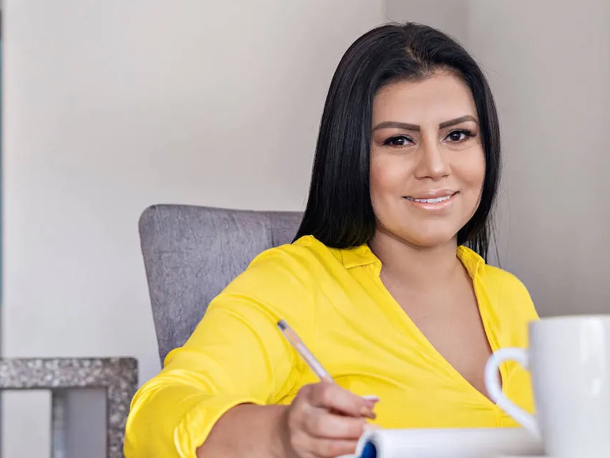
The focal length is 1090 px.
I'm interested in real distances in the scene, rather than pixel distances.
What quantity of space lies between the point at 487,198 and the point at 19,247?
189cm

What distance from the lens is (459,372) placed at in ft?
4.70

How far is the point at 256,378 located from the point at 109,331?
1954 millimetres

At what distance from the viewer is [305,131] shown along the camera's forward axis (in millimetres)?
3464

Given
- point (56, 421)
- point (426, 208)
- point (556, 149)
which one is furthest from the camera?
point (556, 149)

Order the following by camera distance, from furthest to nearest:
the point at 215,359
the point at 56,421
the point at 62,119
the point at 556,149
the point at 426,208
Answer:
the point at 62,119, the point at 556,149, the point at 56,421, the point at 426,208, the point at 215,359

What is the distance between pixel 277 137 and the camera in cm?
342

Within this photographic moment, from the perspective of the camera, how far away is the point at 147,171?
330 centimetres

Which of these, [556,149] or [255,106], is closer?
[556,149]

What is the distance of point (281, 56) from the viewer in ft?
11.4

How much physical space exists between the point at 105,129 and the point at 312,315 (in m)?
1.98

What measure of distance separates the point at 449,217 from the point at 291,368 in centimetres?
31

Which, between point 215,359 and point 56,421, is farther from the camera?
point 56,421

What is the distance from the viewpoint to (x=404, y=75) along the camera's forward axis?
1528mm

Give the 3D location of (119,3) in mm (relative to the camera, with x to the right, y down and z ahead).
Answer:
(-569, -689, 3344)

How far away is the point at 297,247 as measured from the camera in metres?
1.54

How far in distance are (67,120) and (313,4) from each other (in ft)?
2.90

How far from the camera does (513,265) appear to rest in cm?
290

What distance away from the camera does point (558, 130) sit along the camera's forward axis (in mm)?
2692

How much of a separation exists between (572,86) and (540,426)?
6.55 feet

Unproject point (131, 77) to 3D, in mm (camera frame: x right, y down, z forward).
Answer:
(-528, -461, 3327)

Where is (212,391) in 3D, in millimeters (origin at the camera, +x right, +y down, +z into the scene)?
(-96, 168, 1136)

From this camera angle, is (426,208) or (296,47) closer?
(426,208)
